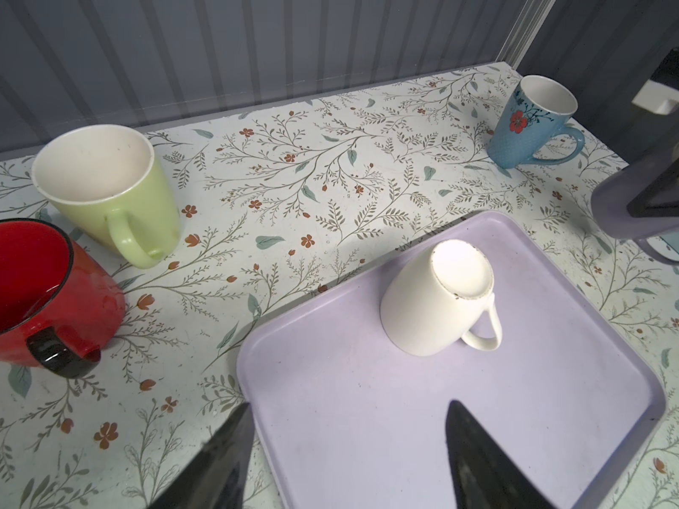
Does `assert z(the blue mug at (548, 115)) >= z(the red enamel mug at (30, 280))` pass, with z the distance along the camera's optical axis? -> Yes
To push the red enamel mug at (30, 280) toward the blue mug at (548, 115), should I put my hand on the right or left side of the red enamel mug at (30, 280), as seen from the camera? -> Left
To drop the lilac plastic tray at (562, 395) out of the shot soonest, which way should the camera pan, left or right? -> Left
A robot computes the horizontal offset from the pale green ceramic mug at (98, 174) to the blue mug at (548, 115) in image pixels, with x increasing rightward. Is that offset negative or positive? -> Positive
If a tool sweeps the glossy white ceramic mug at (438, 297) rightward in the camera image, does the glossy white ceramic mug at (438, 297) get closer to the red enamel mug at (30, 280)? -> No
If the photo is trimmed a little at a time from the top, which of the pale green ceramic mug at (98, 174) or the red enamel mug at (30, 280) gets cut off first? -> The pale green ceramic mug
